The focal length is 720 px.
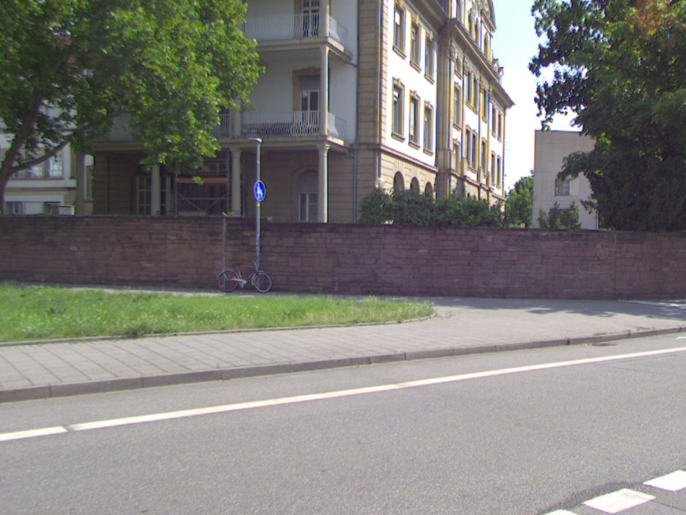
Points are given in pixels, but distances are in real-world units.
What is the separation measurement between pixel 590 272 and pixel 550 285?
153 cm

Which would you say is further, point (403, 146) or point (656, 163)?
point (403, 146)

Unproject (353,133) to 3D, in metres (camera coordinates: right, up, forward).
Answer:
(0.58, 5.86, 35.51)

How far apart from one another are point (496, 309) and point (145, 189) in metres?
24.0

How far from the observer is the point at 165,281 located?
2422 cm

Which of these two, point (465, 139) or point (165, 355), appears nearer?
point (165, 355)

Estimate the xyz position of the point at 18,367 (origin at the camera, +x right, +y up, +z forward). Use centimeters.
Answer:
(-392, -129, 926)

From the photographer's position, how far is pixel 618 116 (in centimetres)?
2496

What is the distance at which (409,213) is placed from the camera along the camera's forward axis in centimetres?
2269

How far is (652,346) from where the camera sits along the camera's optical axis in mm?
12537

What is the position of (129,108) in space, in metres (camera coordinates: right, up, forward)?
(-7.42, 5.06, 26.35)

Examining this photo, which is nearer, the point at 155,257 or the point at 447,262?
the point at 447,262

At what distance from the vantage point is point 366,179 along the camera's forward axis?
115 ft

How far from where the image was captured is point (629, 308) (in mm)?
19911

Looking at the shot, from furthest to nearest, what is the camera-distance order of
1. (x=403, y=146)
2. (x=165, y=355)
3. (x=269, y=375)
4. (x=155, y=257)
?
1. (x=403, y=146)
2. (x=155, y=257)
3. (x=165, y=355)
4. (x=269, y=375)

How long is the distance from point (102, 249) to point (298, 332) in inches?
563

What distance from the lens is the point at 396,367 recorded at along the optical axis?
1018cm

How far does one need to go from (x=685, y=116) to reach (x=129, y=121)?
1844 centimetres

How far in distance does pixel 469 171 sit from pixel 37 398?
4600 cm

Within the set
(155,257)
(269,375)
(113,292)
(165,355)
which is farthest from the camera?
(155,257)

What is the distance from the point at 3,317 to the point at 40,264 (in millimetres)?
13297

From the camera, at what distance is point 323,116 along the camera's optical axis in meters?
32.9

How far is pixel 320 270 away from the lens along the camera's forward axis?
2308 cm
